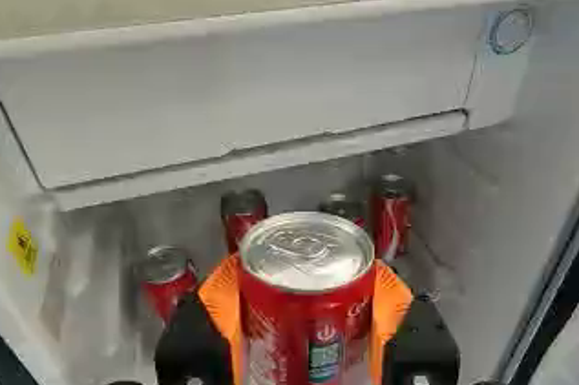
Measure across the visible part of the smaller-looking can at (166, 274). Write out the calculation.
True size: about 5.9 cm
Edge pixels: (147, 298), (185, 252)
Apparent size = sqrt((185 - 147)^2 + (298 - 252)^2) = 60 px
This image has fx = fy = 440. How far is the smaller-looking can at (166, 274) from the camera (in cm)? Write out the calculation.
Distance from the camera = focal length * true size / apparent size = 440 * 5.9 / 60 = 43.3 cm
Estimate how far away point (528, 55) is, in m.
0.36
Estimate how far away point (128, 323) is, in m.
0.48
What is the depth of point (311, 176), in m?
0.68
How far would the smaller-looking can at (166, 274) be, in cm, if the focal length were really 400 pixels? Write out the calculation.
Distance from the camera = focal length * true size / apparent size = 400 * 5.9 / 60 = 39.3 cm
